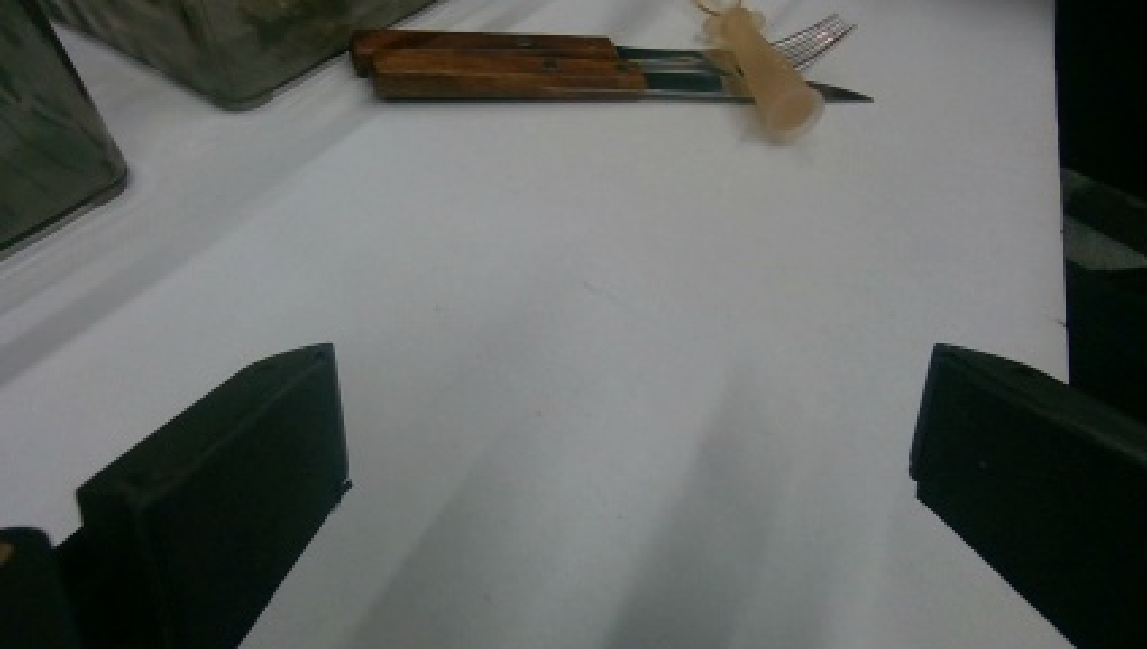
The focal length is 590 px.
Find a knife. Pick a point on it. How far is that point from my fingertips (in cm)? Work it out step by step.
Where the fingertips would meet: at (624, 363), depth ≈ 11.4 cm
Knife: at (423, 63), depth ≈ 20.0 cm
Ahead = object depth - fingertip depth = 20.0 - 11.4 = 8.6 cm
Right of the fingertips ≈ -6.1 cm
Down from the fingertips ≈ -9.7 cm
Total distance = √(ahead² + right² + down²) = √(8.6² + (-6.1)² + (-9.7)²) = 14.3 cm
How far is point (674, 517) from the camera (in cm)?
13.1
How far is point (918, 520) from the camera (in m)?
0.139
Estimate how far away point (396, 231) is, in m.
0.169
